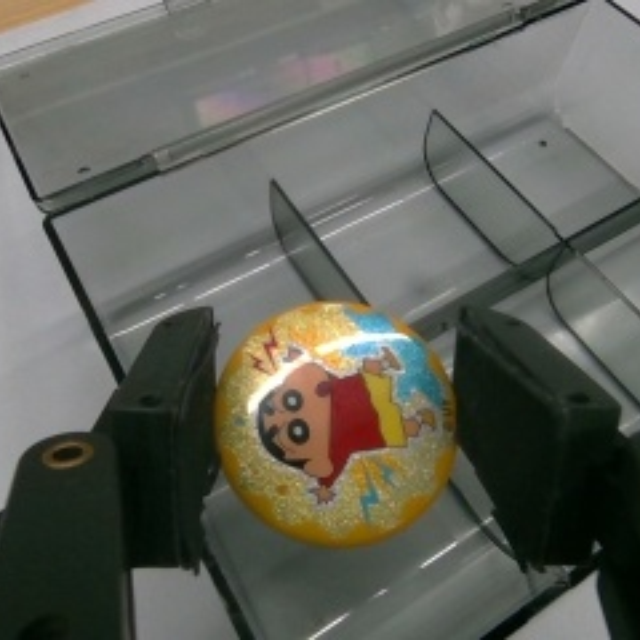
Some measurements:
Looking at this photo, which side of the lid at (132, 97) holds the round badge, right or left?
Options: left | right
right
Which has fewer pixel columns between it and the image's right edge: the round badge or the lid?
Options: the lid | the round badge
the round badge
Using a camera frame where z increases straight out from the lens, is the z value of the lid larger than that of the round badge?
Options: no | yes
yes
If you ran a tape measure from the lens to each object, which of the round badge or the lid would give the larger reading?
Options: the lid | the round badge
the lid
